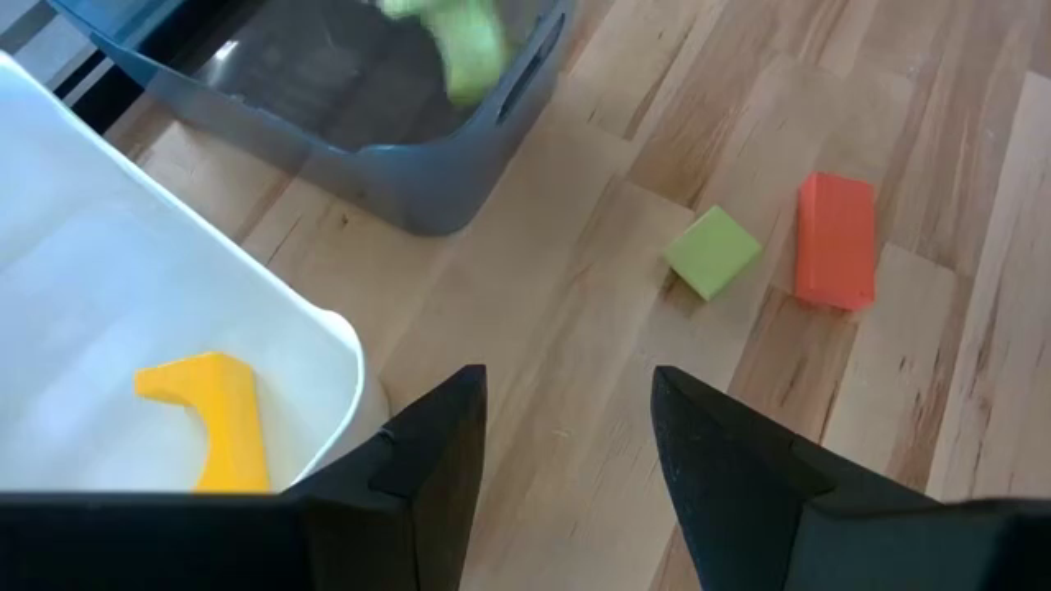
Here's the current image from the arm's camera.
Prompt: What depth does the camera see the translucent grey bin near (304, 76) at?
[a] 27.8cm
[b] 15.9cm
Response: [a] 27.8cm

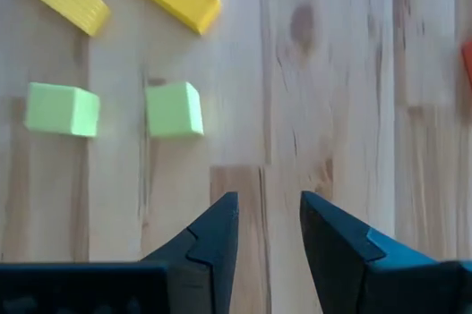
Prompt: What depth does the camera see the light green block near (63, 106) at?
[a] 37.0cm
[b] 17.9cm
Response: [b] 17.9cm

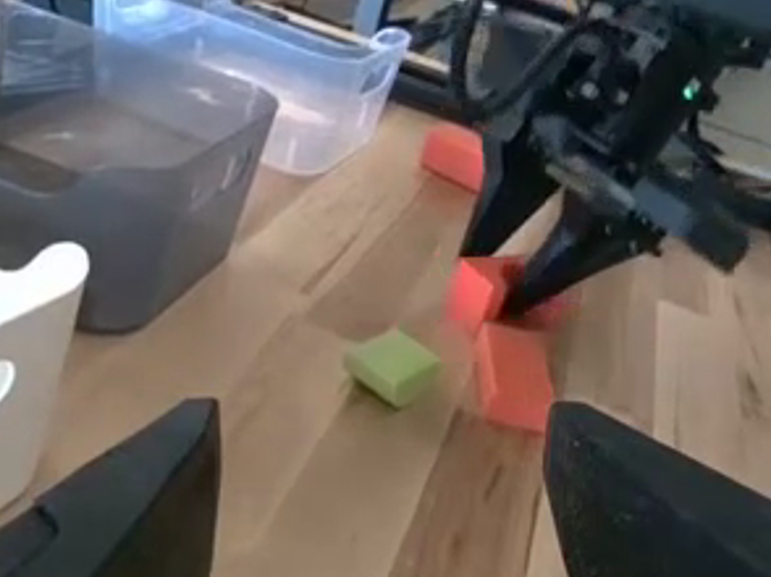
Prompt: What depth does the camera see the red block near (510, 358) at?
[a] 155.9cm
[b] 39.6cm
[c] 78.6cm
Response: [b] 39.6cm

